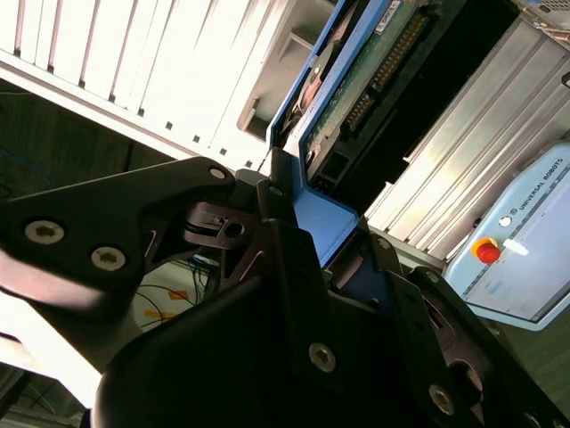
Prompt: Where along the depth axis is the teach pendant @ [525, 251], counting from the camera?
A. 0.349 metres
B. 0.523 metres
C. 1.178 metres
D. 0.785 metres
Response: B

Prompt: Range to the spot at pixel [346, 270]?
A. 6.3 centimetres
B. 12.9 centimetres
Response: B

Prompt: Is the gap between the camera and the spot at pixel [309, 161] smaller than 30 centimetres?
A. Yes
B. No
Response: A

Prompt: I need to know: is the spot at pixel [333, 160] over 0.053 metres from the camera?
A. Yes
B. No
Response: A

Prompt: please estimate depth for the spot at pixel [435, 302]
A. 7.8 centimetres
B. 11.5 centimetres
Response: B

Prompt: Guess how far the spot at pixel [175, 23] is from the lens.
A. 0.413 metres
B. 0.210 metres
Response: A

